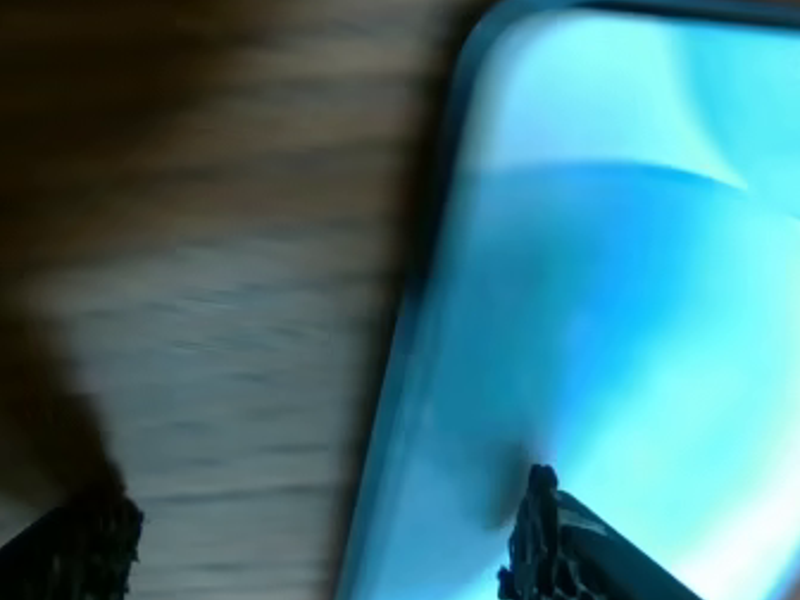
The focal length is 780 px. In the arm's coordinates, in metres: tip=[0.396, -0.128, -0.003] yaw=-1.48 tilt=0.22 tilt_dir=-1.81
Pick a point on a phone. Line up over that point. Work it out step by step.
Phone: pixel (753, 179)
Going straight down, the gripper lands at: (311, 480)
Gap right in the image ≈ 0.048 m
Gap up in the image ≈ 0.043 m
Image right, in the arm's axes = (cos(yaw), sin(yaw)) = (cos(-1.48), sin(-1.48)) = (0.091, -0.996)
Image up, in the arm's axes = (-sin(yaw), cos(yaw)) = (0.996, 0.091)
Move = gap right * image right + gap up * image up = 0.048 * (0.091, -0.996) + 0.043 * (0.996, 0.091) = (0.047, -0.044) m
Target = tip + move = (0.396, -0.128) + (0.047, -0.044) = (0.443, -0.172) m
Distance to move = sqrt(0.047^2 + (-0.044)^2) = 0.064 m
Lined up before moving (within 0.02 m)? 0.064 >= 0.02, so no
